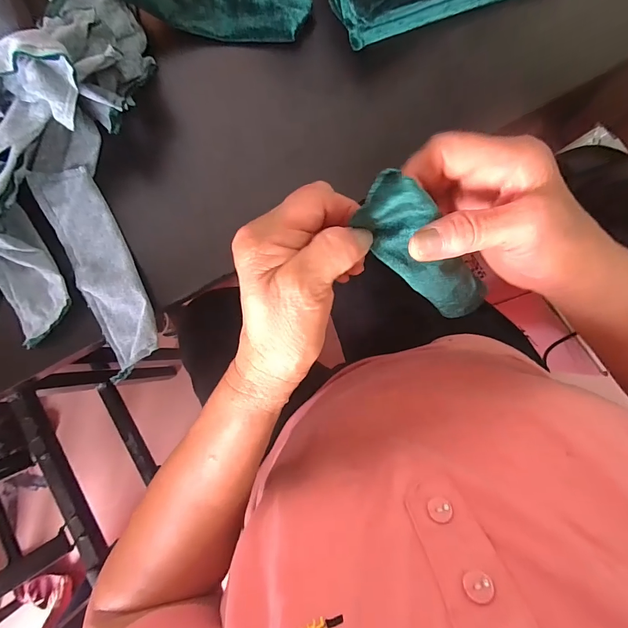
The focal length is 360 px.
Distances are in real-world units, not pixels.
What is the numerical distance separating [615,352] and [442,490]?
171 mm

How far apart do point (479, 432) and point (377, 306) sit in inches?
12.69

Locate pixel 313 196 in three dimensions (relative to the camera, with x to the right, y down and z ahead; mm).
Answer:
(0, -66, 200)

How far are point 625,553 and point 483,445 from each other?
7.5 centimetres

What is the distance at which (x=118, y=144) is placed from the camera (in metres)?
0.342

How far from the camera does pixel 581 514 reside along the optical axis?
16.1cm

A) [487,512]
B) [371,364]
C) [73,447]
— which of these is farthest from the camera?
[73,447]

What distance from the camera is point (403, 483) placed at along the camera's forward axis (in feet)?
0.697

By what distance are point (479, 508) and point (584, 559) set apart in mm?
46

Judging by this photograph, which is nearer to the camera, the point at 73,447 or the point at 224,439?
the point at 224,439

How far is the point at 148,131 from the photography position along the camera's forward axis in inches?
14.01

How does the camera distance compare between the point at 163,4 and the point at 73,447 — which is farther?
the point at 73,447

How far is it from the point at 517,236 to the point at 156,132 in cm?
34.4

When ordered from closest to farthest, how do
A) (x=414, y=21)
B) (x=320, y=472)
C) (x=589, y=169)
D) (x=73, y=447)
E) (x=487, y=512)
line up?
(x=487, y=512)
(x=320, y=472)
(x=414, y=21)
(x=589, y=169)
(x=73, y=447)

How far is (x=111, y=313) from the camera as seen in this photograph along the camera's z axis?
1.009 feet

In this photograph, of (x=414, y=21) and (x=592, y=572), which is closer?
(x=592, y=572)

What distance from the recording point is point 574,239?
18.8 cm

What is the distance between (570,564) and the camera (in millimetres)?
149

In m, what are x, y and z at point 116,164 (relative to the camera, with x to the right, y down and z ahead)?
(-0.185, -0.141, 0.345)

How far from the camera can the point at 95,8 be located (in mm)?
294

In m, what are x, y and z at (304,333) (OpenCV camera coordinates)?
(-0.004, 0.011, 0.193)

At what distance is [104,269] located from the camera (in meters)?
0.309
